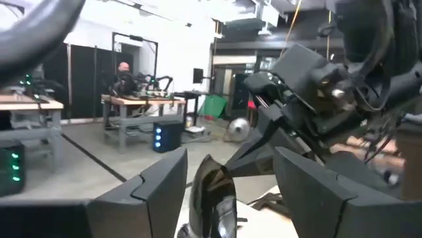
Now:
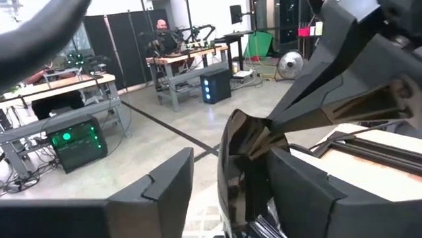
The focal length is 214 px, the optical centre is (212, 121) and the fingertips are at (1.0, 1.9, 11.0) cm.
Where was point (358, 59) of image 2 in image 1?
[272, 138]
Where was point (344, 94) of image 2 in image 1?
[266, 155]
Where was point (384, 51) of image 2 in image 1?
[283, 136]
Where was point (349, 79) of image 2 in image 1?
[268, 148]
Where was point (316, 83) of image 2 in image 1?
[253, 148]
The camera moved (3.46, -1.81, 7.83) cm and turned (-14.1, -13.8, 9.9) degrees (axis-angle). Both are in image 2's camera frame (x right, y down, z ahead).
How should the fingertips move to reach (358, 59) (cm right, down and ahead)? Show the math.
In image 1: (272, 138)
Lens distortion: small, but the point shifts too little to triangulate reliably
Estimated depth ≈ 11.4 cm
Right of the camera = (x - centre x) * depth / focal length = (358 - 212) * 11.4 / 214 = 7.8 cm
Down from the camera = (y - centre y) * depth / focal length = (59 - 121) * 11.4 / 214 = -3.3 cm
Offset = (right, down, depth) - fingertips = (7.8, -3.3, 11.4) - (1.0, 1.9, 11.0) = (6.8, -5.2, 0.4) cm
Between the fingers? no
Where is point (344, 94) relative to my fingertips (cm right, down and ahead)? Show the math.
In image 1: (266, 155)
Lens distortion: small, but the point shifts too little to triangulate reliably
Estimated depth ≈ 11.8 cm
Right of the camera = (x - centre x) * depth / focal length = (344 - 212) * 11.8 / 214 = 7.3 cm
Down from the camera = (y - centre y) * depth / focal length = (94 - 121) * 11.8 / 214 = -1.5 cm
Offset = (right, down, depth) - fingertips = (7.3, -1.5, 11.8) - (1.0, 1.9, 11.0) = (6.3, -3.4, 0.8) cm
Between the fingers? no
